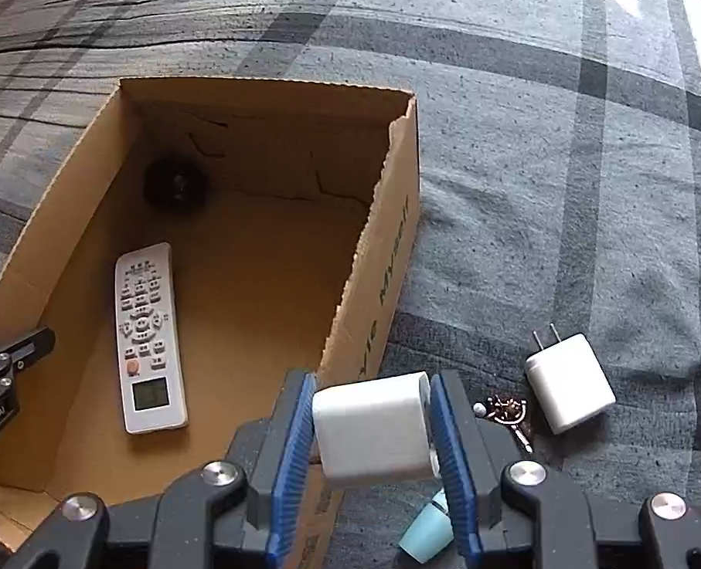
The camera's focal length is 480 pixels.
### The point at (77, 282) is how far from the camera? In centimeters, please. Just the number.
30.1

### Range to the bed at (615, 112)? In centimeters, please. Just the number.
36.2

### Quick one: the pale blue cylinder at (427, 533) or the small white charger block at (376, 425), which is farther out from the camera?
pale blue cylinder

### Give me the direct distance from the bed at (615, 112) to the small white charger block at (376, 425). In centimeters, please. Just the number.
39.0

